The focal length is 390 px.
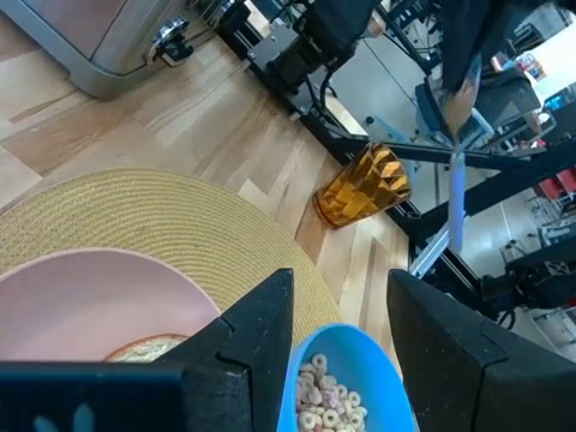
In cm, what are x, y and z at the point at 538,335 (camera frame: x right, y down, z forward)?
(262.0, 125.3, 388.3)

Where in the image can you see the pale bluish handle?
[454,198]

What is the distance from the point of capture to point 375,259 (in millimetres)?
600

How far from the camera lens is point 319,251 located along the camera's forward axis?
512 mm

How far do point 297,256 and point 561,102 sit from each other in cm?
472.1

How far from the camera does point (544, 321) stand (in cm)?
405.2

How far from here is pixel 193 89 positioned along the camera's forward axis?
0.492 m

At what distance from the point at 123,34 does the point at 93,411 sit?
365 millimetres

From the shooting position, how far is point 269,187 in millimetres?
503

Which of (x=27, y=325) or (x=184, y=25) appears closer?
(x=27, y=325)

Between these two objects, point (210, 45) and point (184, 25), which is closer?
point (184, 25)

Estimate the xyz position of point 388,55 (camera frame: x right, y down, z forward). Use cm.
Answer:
(89.8, -143.3, 343.7)

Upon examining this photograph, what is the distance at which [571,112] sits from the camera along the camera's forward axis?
12.924 ft

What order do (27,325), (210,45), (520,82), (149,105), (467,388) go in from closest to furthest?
1. (467,388)
2. (27,325)
3. (149,105)
4. (210,45)
5. (520,82)

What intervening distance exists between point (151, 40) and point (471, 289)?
0.712 m

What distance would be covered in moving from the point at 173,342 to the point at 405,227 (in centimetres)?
53.1

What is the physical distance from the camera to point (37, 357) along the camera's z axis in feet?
0.808

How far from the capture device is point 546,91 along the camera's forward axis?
4.012 meters
